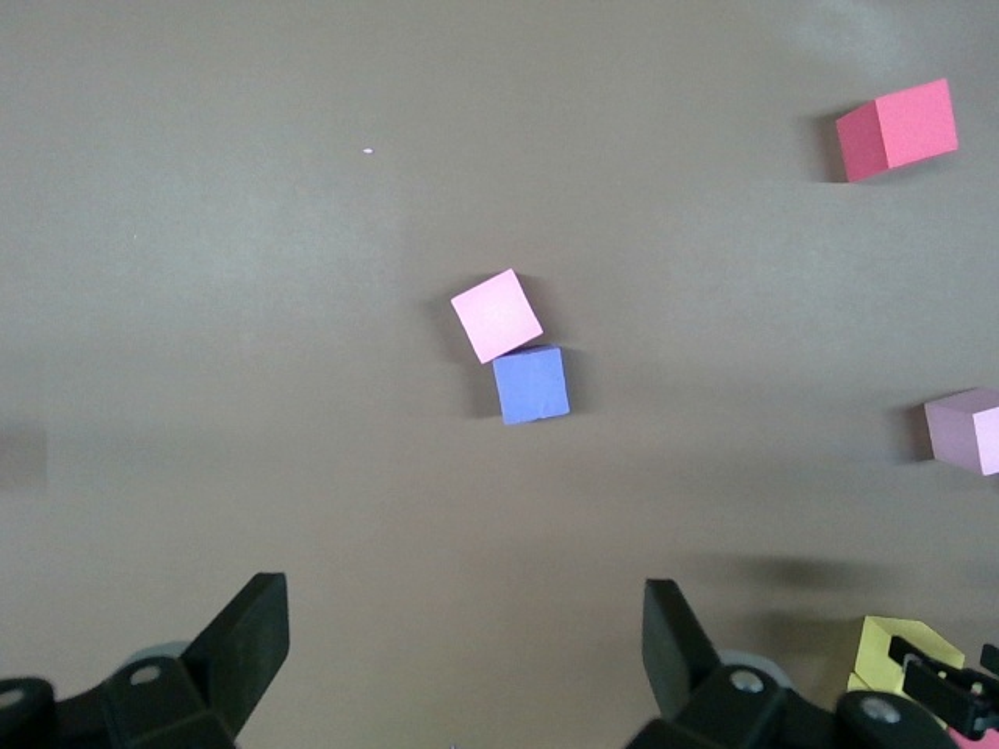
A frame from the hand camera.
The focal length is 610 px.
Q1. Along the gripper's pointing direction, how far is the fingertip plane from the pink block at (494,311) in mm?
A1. 365

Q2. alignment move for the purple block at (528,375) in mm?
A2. 31 to the right, then 35 up

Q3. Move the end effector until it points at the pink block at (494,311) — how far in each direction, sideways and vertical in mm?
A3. 1 to the right, then 91 up

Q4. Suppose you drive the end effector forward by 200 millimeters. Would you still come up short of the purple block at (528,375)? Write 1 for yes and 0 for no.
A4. 1

